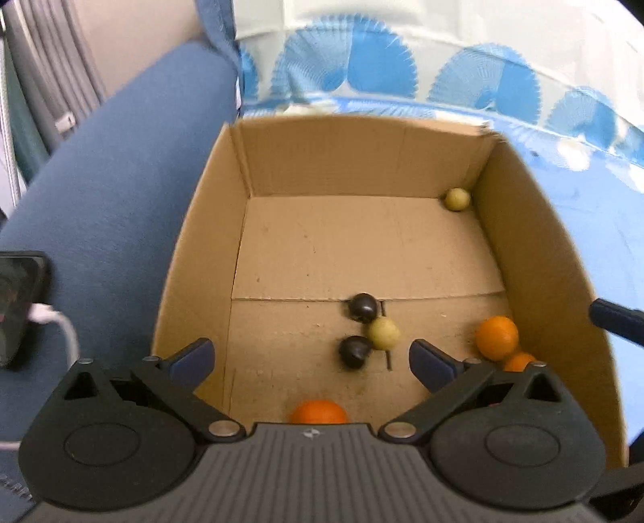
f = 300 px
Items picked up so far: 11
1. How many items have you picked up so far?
11 items
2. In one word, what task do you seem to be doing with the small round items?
Sorting
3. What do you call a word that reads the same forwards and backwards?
A palindrome
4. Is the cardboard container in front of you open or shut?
The cardboard container is open at the top.
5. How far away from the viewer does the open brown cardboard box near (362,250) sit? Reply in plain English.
It's about 29.1 cm away.
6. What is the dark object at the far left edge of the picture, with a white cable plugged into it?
A phone
